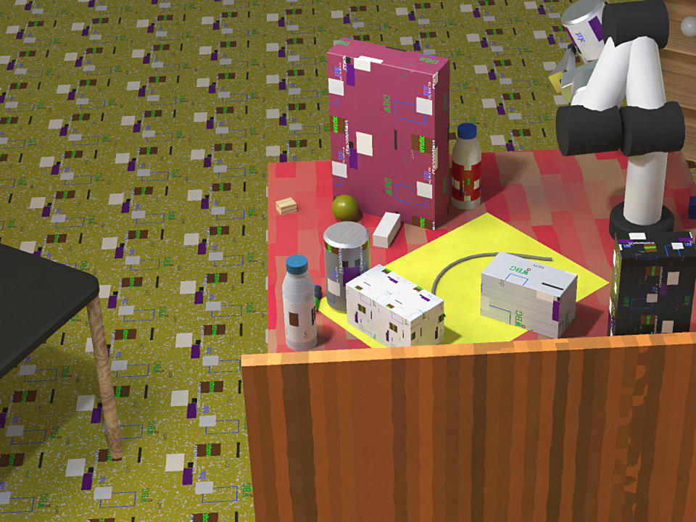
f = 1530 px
Operator: What distance separates the ball located at (x=345, y=208) from the camera? Round it.
Robot: About 2.4 meters.
Operator: What distance separates the block located at (x=386, y=230) from the camera? Round it.
Robot: About 2.4 meters.
Operator: What distance separates pixel (x=264, y=39) from the camera? Round it.
Robot: About 4.9 meters.
Operator: What distance separates the bottle located at (x=299, y=304) from the camera? Round it.
Robot: About 2.1 meters.
Operator: What distance separates pixel (x=562, y=141) from the camera? Round it.
Robot: About 2.3 meters.
Operator: What distance separates pixel (x=436, y=218) from the camera? Round it.
Robot: About 2.4 meters.
Operator: Is pixel (x=219, y=477) or pixel (x=418, y=216) the nearer one?
Robot: I'd say pixel (x=418, y=216).
